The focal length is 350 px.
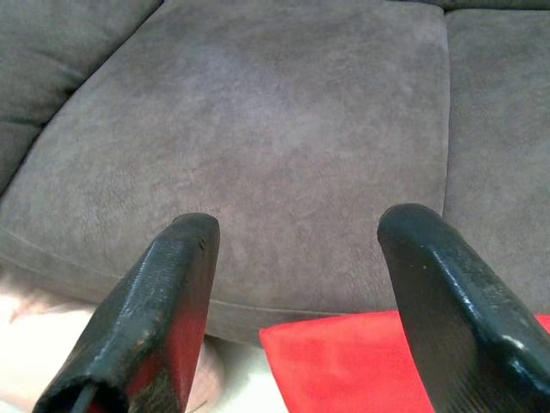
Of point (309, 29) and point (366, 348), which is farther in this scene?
point (309, 29)

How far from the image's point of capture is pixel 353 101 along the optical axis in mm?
390

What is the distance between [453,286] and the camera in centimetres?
6.4

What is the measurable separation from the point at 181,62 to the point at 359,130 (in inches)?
9.76

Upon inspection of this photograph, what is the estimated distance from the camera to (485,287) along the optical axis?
6.3 centimetres

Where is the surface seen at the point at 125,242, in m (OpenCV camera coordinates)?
(-0.156, 0.036, 0.353)

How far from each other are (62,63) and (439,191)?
1.563ft

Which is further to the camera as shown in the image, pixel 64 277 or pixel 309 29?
pixel 309 29

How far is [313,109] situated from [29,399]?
50.3cm

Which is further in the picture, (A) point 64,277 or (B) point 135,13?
(B) point 135,13

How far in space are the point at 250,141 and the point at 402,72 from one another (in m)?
0.209

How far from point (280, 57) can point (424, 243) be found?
0.411 m

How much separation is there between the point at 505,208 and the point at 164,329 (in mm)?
358

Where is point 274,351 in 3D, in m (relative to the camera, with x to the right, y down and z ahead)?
(-0.004, 0.116, 0.280)

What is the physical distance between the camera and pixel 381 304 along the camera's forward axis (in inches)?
12.53

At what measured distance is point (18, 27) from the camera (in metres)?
0.410

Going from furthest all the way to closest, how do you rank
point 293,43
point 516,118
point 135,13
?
point 135,13
point 293,43
point 516,118

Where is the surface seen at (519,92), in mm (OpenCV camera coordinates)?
(273, -130, 396)

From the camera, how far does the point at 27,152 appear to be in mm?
407

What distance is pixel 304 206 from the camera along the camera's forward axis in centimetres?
33.5

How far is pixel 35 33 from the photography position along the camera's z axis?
42.1 cm

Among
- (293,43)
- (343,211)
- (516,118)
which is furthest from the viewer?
(293,43)

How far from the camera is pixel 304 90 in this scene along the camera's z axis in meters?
0.399
